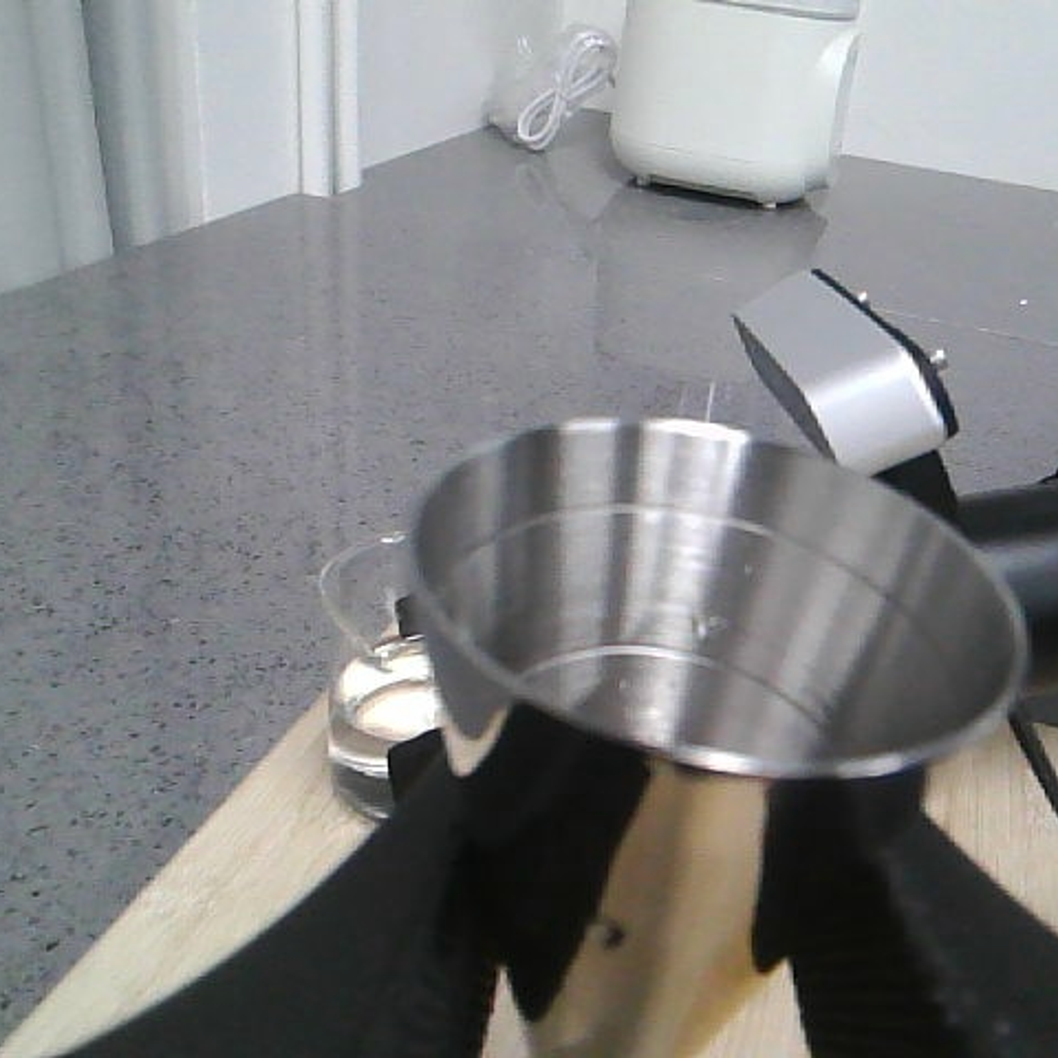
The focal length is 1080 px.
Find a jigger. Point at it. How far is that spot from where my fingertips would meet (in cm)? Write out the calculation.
Where the fingertips would meet: pixel (654, 793), depth ≈ 11.6 cm
Jigger: pixel (713, 644), depth ≈ 10.6 cm
Ahead = object depth - fingertip depth = 10.6 - 11.6 = -1.0 cm
Right of the fingertips ≈ 0.6 cm
Down from the fingertips ≈ -1.7 cm
Straight-line distance = √(ahead² + right² + down²) = √((-1.0)² + 0.6² + (-1.7)²) = 2.1 cm
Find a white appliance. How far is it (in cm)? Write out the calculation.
Position in the image: (732, 87)
Opposite edges: (617, 74), (844, 107)
Size in the image = √((844 - 617)² + (107 - 74)²) = 229 px
Actual size ≈ 20.2 cm
Distance from the camera = focal length × actual size / size in the image = 1080 × 20.2 / 229 = 95.3 cm
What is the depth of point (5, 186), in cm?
58.0
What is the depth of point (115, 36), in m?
0.637
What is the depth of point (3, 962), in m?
0.246
